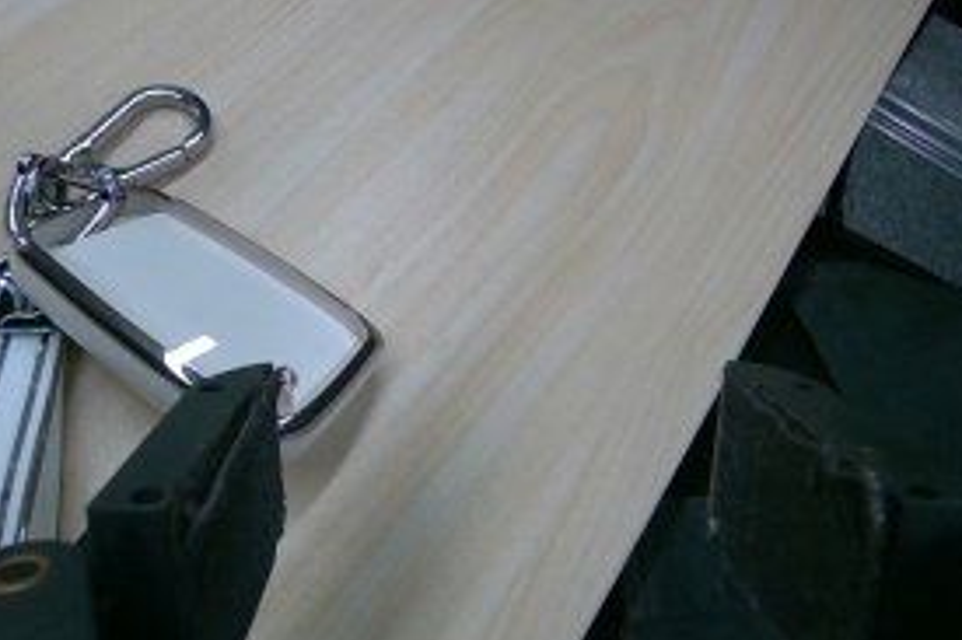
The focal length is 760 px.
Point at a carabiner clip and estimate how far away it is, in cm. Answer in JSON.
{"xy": [47, 176], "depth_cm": 16.2}
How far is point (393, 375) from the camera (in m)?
0.17
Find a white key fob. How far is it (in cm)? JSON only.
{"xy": [176, 299], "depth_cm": 14.7}
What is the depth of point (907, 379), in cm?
30.4
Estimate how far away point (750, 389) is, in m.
0.09
